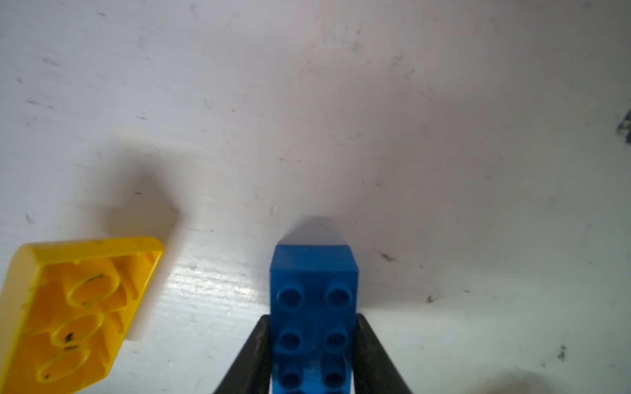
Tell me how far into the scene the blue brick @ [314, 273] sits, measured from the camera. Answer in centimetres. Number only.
7.9

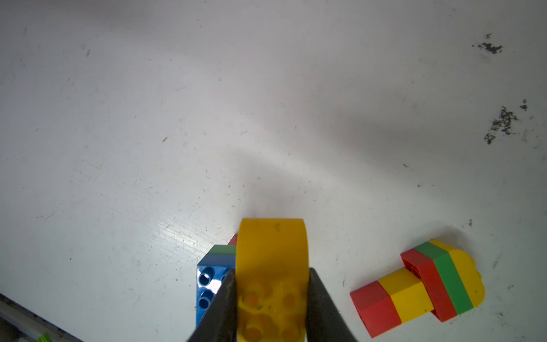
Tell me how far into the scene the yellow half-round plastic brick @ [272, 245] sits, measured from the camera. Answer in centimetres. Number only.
8.5

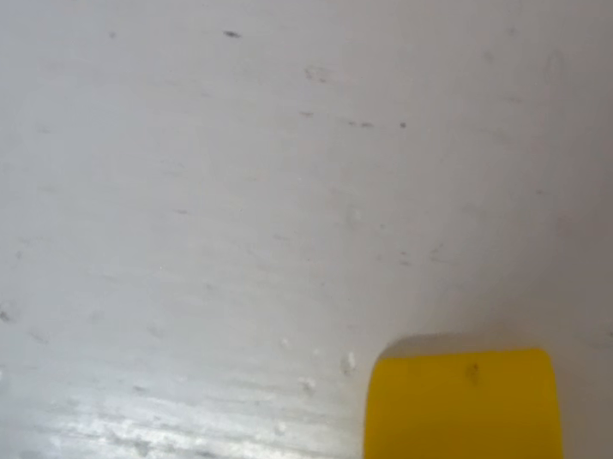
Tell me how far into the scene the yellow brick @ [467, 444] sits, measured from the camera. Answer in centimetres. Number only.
8.6

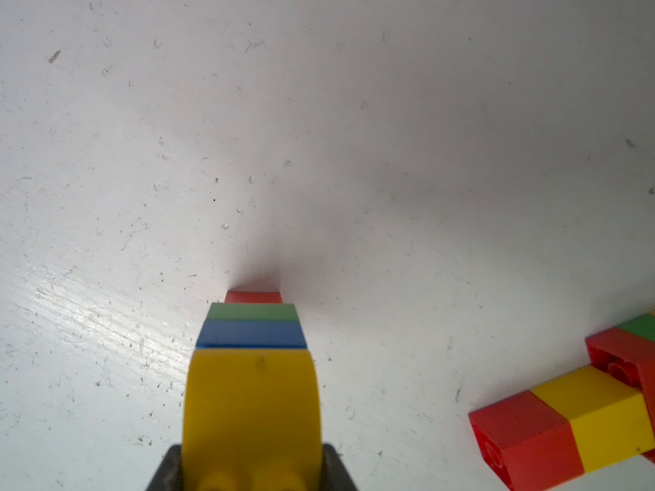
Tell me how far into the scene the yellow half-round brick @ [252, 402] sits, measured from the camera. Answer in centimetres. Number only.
8.4

